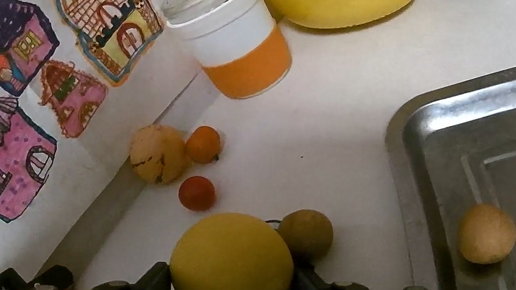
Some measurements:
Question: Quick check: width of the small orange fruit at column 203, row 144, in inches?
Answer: The real-world width of the small orange fruit at column 203, row 144 is close to 1.2 in.

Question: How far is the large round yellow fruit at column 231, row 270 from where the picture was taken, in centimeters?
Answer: In this image, the depth of the large round yellow fruit at column 231, row 270 is roughly 12.1 cm.

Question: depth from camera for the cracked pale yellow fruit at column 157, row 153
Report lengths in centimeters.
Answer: From where the picture was taken, the cracked pale yellow fruit at column 157, row 153 is about 24.9 cm away.

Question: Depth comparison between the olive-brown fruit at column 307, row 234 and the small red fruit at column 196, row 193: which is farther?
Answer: Between the olive-brown fruit at column 307, row 234 and the small red fruit at column 196, row 193, the more distant from the lens is the small red fruit.

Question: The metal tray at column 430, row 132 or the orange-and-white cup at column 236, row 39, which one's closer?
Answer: Checking the orange-and-white cup at column 236, row 39 against the metal tray at column 430, row 132, the one with less depth is the metal tray.

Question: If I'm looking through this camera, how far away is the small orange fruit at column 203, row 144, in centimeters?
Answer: From where the picture was taken, the small orange fruit at column 203, row 144 is about 25.5 cm away.

